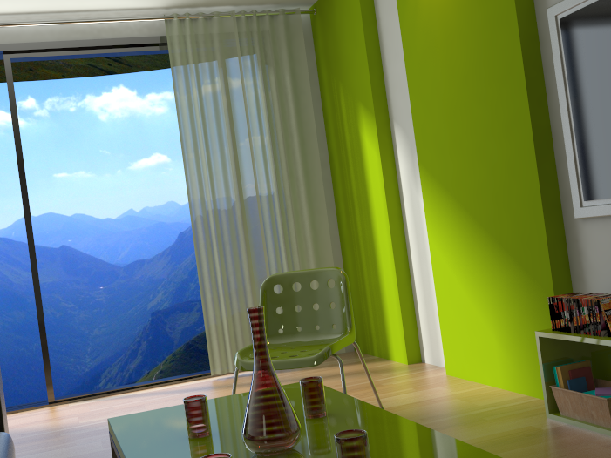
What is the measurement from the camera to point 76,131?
444 inches

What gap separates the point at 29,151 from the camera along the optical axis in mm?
11054

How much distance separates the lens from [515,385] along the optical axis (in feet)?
12.9

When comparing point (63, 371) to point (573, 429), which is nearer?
point (573, 429)

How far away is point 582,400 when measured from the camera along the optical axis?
317 centimetres

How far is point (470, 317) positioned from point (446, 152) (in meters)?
0.91

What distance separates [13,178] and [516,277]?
8910 mm

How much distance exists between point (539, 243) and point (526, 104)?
0.64 m

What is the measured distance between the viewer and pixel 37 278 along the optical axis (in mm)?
5196

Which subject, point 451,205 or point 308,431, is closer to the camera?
point 308,431

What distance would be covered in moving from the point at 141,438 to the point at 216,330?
296 centimetres

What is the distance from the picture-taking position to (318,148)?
5.89 metres

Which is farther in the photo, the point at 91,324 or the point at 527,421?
the point at 91,324

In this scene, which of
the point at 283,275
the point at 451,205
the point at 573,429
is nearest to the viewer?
the point at 573,429

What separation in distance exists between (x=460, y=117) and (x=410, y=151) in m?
0.81

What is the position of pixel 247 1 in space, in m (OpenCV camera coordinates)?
(-0.42, -1.63, 5.52)

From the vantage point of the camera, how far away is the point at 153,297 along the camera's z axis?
37.6ft

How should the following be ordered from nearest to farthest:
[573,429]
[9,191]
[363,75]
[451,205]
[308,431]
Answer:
1. [308,431]
2. [573,429]
3. [451,205]
4. [363,75]
5. [9,191]

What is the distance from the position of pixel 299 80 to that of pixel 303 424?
3.76 meters

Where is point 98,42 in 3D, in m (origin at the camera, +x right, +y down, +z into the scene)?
(-1.45, -1.31, 5.37)

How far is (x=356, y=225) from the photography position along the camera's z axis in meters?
5.57

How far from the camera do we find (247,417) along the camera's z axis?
2.08 m

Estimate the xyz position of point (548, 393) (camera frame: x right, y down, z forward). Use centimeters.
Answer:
(105, 71, 339)
